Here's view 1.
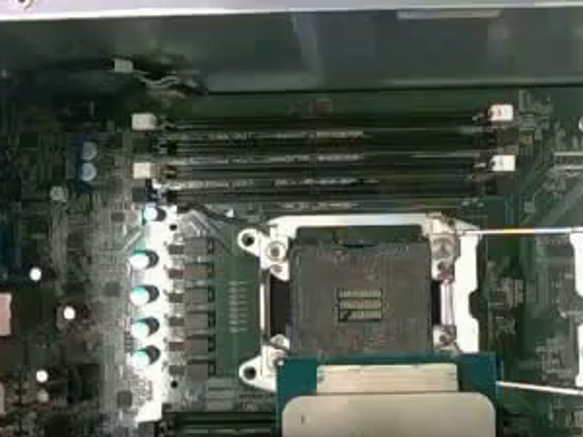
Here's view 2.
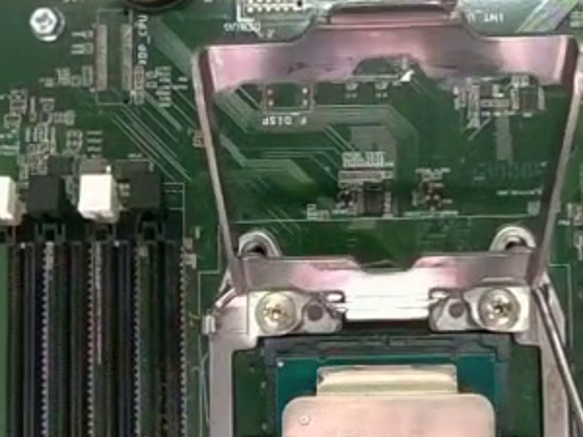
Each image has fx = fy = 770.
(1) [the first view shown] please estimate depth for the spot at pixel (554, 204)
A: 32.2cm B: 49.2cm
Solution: A: 32.2cm
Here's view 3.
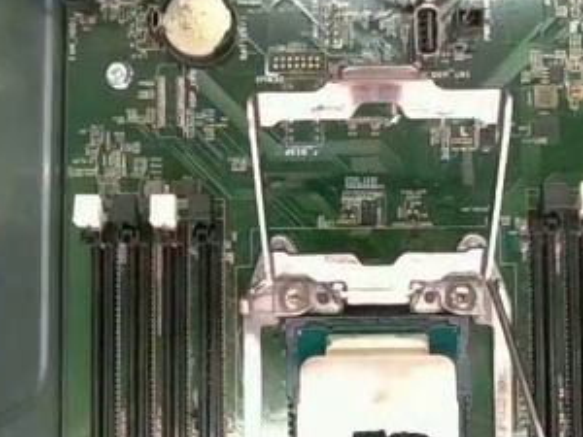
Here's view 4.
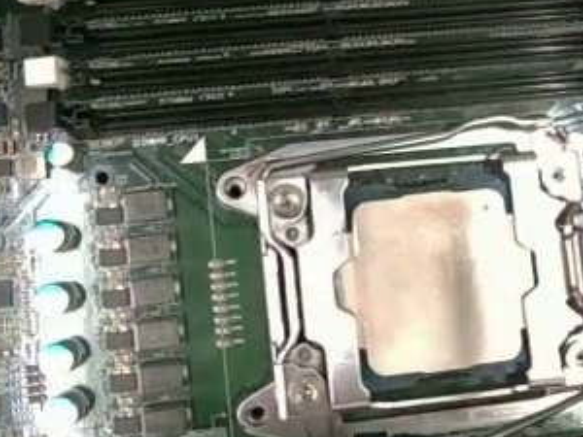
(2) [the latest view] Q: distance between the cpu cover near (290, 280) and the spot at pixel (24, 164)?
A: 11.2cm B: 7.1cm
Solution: B: 7.1cm
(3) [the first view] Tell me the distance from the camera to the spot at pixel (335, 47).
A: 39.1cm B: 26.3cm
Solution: B: 26.3cm
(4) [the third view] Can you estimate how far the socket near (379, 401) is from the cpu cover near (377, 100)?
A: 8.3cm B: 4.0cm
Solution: A: 8.3cm
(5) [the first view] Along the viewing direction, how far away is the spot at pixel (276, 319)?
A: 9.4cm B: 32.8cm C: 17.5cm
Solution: B: 32.8cm
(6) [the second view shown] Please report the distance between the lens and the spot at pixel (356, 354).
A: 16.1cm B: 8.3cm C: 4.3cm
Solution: A: 16.1cm
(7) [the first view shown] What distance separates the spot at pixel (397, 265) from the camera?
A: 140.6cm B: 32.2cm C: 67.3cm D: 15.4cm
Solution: B: 32.2cm
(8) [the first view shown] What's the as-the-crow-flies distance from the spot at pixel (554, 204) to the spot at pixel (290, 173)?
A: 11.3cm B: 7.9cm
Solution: A: 11.3cm
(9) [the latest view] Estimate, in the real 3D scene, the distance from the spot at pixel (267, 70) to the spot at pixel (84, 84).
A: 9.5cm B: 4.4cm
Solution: B: 4.4cm
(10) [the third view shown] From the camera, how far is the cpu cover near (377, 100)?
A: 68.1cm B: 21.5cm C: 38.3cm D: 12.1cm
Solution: B: 21.5cm
